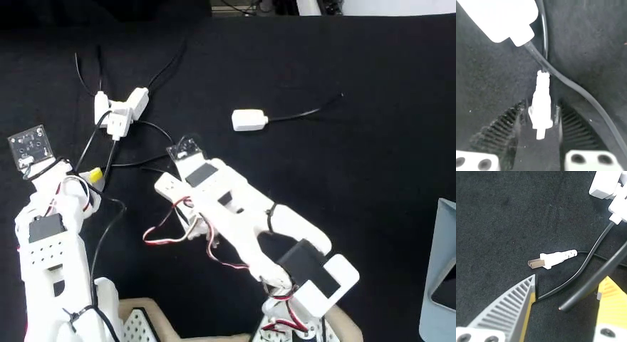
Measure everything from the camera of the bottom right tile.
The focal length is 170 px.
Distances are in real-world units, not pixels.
distance from pixel x=560, y=182 to pixel x=513, y=228 is roughly 0.081 metres
The estimated depth of pixel x=560, y=205 from the camera is 0.197 metres.
The distance separating pixel x=560, y=205 and pixel x=531, y=225 is roughly 0.043 metres.
Taking depth into account, pixel x=552, y=221 and pixel x=503, y=224 are 0.056 metres apart.
Pixel x=560, y=182 is at a depth of 0.204 metres.
Along the camera's viewing axis, pixel x=531, y=225 is 0.191 metres out.
Pixel x=513, y=228 sits 0.190 metres from the camera.
From where the picture was taken, pixel x=519, y=279 is about 0.179 metres away.
